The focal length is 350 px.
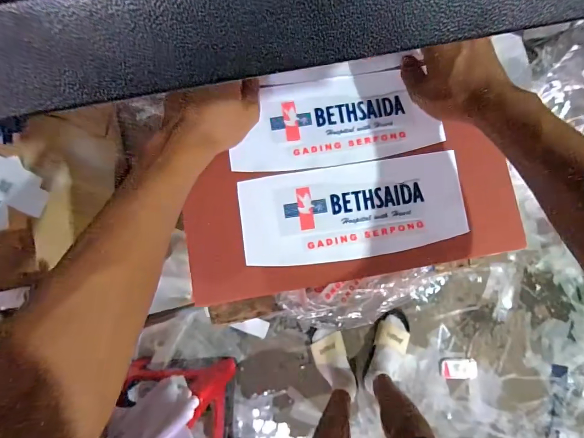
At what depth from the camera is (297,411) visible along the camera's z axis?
1143 mm

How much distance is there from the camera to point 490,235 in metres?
0.38

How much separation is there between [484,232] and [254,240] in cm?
26.3

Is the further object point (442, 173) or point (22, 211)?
point (22, 211)

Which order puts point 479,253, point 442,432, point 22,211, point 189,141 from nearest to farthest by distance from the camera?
point 189,141
point 479,253
point 22,211
point 442,432

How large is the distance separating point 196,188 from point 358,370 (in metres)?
0.97

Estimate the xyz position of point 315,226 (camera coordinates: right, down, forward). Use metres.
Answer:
(0.028, 0.008, 0.398)

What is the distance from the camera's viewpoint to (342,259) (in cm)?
39.2

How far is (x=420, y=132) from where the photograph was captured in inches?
15.90

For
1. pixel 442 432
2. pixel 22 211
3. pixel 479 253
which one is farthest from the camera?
pixel 442 432

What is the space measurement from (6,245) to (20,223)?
2.16 inches

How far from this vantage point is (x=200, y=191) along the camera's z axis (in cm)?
40.3

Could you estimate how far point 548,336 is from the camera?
3.591ft

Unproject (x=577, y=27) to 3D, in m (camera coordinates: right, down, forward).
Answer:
(1.020, -0.687, 1.147)

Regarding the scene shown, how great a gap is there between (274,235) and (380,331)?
86.5 centimetres

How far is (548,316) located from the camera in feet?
3.62

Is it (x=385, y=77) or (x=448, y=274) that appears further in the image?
(x=448, y=274)

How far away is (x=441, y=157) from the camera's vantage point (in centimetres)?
39.5

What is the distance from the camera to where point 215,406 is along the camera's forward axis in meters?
1.04

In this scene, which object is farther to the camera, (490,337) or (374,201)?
(490,337)

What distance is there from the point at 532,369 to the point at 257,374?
0.91m

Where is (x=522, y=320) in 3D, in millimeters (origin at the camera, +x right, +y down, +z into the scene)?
(787, 347, 1114)

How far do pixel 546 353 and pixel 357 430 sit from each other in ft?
2.24
